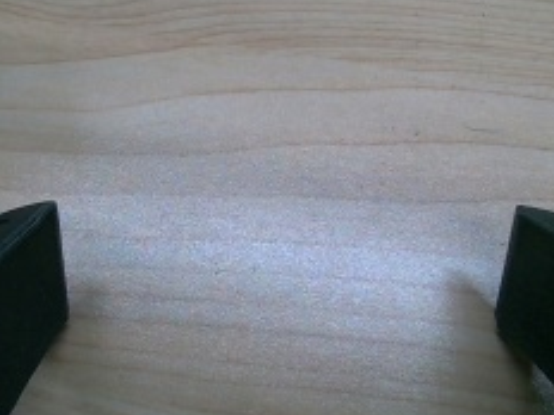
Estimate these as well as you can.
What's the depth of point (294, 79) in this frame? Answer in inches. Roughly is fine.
5 inches
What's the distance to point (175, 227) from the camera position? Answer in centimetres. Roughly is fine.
11 centimetres
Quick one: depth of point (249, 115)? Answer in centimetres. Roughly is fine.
12 centimetres
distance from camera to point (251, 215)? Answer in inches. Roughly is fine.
4 inches
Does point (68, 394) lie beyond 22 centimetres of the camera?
No
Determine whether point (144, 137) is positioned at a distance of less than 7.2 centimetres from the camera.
No
